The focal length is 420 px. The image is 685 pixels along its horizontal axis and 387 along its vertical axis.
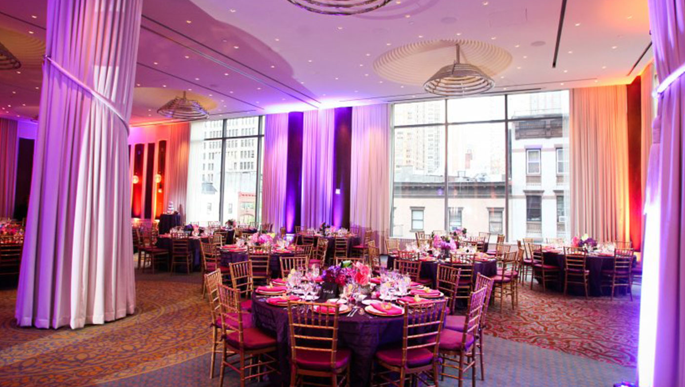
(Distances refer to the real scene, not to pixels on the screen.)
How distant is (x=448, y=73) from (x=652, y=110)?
4.83 metres

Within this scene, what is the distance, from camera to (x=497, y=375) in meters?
4.41

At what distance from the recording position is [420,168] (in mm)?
13985

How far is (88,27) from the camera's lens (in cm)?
548

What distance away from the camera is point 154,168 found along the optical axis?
19.0 m

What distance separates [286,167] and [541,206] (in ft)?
28.1

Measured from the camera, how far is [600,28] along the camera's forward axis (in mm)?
7626

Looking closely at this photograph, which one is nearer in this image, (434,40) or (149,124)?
(434,40)

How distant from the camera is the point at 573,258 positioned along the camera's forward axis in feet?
27.3

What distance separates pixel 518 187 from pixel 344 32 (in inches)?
295

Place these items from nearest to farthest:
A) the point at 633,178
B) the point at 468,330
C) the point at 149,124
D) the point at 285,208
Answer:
the point at 468,330 < the point at 633,178 < the point at 285,208 < the point at 149,124

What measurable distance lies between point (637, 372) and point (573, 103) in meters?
10.1

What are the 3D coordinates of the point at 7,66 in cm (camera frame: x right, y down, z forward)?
(-758, -288, 937)

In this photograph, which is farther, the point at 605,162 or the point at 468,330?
the point at 605,162

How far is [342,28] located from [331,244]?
235 inches

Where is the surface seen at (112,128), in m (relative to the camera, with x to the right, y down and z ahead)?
(-3.14, -0.89, 5.73)

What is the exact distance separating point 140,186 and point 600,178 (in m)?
17.9

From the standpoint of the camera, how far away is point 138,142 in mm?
19548

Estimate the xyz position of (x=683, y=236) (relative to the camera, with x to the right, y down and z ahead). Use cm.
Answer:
(193, 24, 244)

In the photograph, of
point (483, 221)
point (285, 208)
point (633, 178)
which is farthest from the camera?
point (285, 208)

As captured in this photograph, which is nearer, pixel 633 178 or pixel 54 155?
pixel 54 155

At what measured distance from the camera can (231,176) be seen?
58.7 feet

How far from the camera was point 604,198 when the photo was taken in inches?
444
